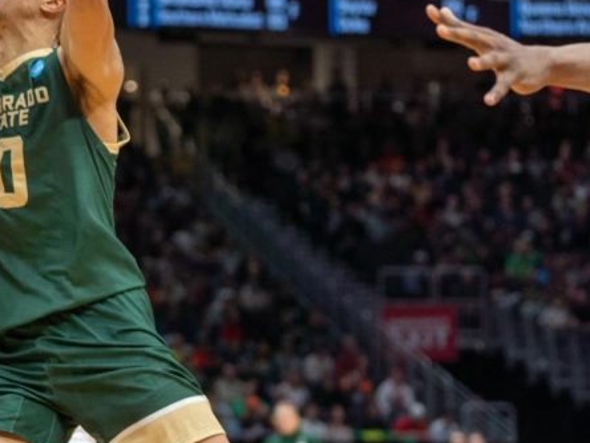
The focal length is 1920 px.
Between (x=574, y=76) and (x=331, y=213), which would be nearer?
(x=574, y=76)

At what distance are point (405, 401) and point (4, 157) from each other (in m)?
21.6

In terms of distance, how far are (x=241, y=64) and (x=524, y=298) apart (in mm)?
9857

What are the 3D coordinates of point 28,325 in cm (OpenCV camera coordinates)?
(-75, 29, 539)

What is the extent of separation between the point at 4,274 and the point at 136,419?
591 millimetres

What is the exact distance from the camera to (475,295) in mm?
30697

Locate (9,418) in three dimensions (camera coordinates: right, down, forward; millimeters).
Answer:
(-787, 544, 5262)

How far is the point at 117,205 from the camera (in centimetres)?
3162

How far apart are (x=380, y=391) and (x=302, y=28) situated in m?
9.81

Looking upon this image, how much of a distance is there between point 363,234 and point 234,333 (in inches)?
181

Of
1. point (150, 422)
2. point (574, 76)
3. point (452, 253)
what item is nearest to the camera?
point (574, 76)

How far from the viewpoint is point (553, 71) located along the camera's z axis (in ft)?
13.5

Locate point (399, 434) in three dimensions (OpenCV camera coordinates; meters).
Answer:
(1.38, 2.81, 25.53)

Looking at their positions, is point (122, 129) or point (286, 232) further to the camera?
point (286, 232)

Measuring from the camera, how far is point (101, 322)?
540cm

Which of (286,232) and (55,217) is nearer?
(55,217)

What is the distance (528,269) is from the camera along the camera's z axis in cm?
3192

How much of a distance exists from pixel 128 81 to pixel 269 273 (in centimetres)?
598

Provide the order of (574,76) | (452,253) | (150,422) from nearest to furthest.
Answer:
1. (574,76)
2. (150,422)
3. (452,253)

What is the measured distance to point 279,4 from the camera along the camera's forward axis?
34800 mm

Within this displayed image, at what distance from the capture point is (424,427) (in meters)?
26.4

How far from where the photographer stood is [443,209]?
1333 inches

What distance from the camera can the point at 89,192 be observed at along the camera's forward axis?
549 cm
